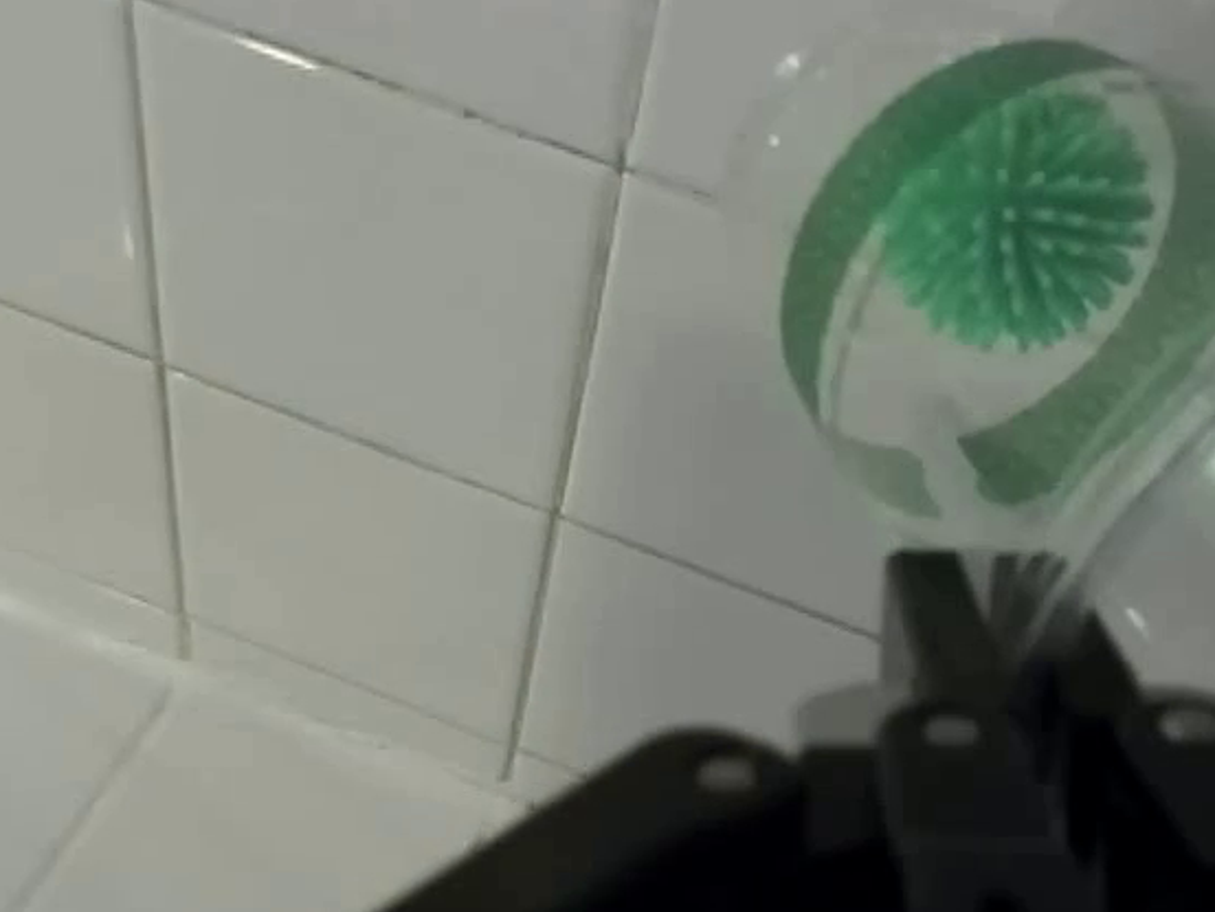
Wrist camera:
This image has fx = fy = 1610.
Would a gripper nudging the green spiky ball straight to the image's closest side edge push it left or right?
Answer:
Right.
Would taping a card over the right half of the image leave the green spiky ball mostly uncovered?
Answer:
No.
